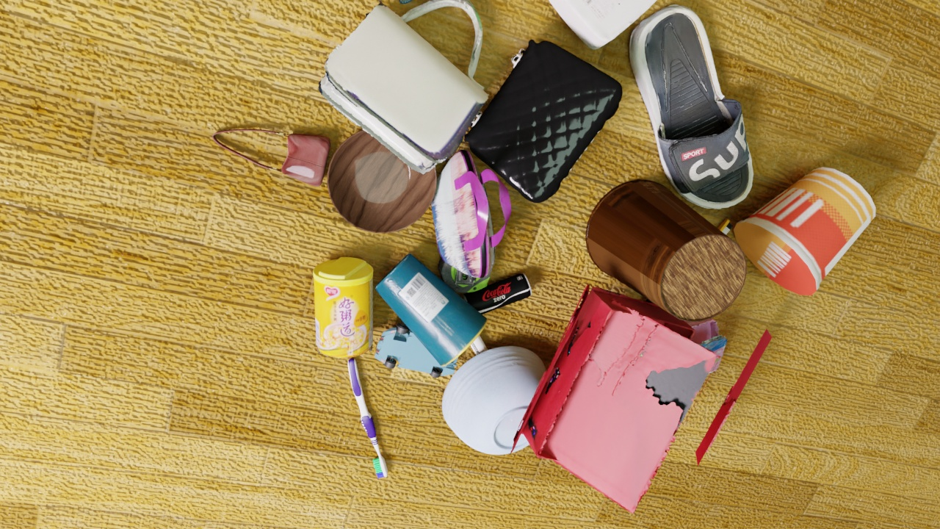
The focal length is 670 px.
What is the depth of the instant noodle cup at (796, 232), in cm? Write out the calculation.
Edges: (843, 172), (764, 273)
Real size parallel to the image plane ≈ 16.2 cm
Size in pixels = √((843 - 764)² + (273 - 172)²) = 128 px
Depth = focal length × real size / size in pixels = 670 × 16.2 / 128 = 84.8 cm
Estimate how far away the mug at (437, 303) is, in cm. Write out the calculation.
Edges: (391, 270), (468, 347)
Real size parallel to the image plane ≈ 12.7 cm
Size in pixels = √((468 - 391)² + (347 - 270)²) = 109 px
Depth = focal length × real size / size in pixels = 670 × 12.7 / 109 = 78.1 cm
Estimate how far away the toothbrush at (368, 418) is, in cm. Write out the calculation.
Edges: (348, 359), (383, 478)
Real size parallel to the image plane ≈ 16.0 cm
Size in pixels = √((383 - 348)² + (478 - 359)²) = 124 px
Depth = focal length × real size / size in pixels = 670 × 16.0 / 124 = 86.5 cm
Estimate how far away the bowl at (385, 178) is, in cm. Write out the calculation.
Edges: (331, 158), (428, 208)
Real size parallel to the image plane ≈ 12.1 cm
Size in pixels = √((428 - 331)² + (208 - 158)²) = 109 px
Depth = focal length × real size / size in pixels = 670 × 12.1 / 109 = 74.4 cm
